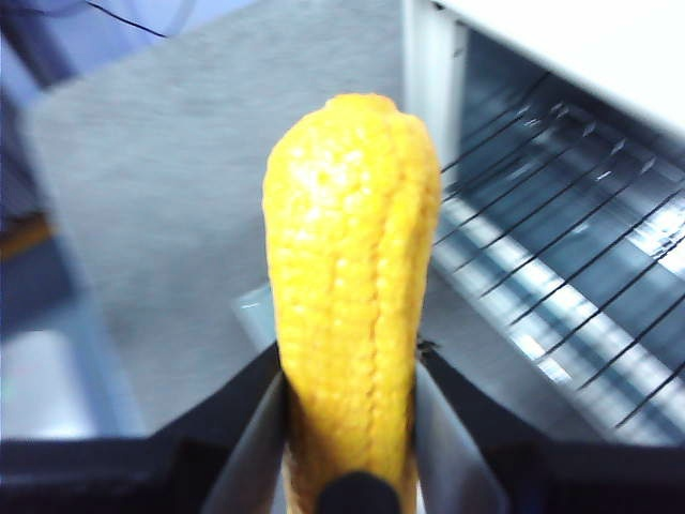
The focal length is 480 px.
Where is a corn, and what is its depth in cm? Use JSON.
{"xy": [353, 179], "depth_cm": 8.7}
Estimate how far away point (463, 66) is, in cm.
27.7
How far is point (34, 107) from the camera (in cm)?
58.3
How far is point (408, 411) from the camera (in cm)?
10.7
